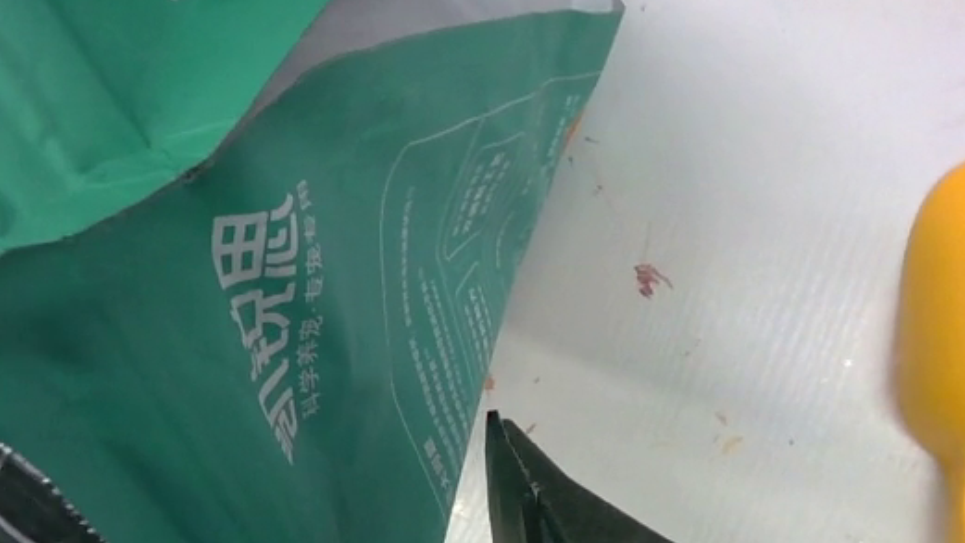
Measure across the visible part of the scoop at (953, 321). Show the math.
Physical span ≈ 12.7 cm
Endpoints: (953, 171), (953, 497)
Span in the image = 497 - 171 = 326 px
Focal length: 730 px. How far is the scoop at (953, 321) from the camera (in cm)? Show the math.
Depth = focal length · physical span / span in the image = 730 · 12.7 / 326 = 28.4 cm
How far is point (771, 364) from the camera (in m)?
0.310
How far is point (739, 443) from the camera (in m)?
0.312
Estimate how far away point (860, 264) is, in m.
0.299
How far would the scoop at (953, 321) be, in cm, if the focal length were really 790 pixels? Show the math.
Depth = focal length · physical span / span in the image = 790 · 12.7 / 326 = 30.8 cm
